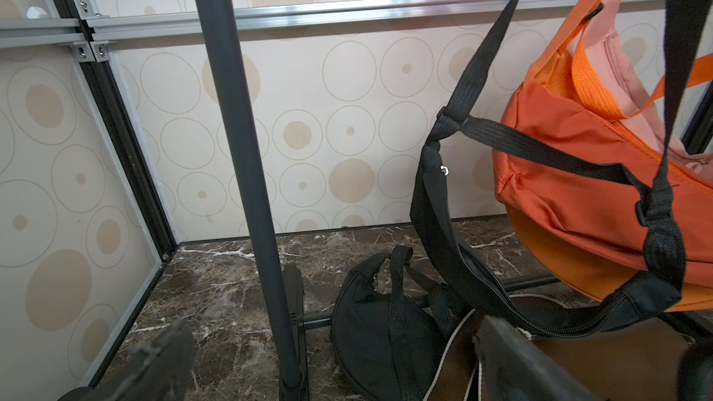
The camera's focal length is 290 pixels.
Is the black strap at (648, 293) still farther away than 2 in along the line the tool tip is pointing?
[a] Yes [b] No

a

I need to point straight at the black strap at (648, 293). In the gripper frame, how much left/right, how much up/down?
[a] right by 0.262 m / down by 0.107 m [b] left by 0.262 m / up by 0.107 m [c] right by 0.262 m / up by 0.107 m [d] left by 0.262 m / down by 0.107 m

a

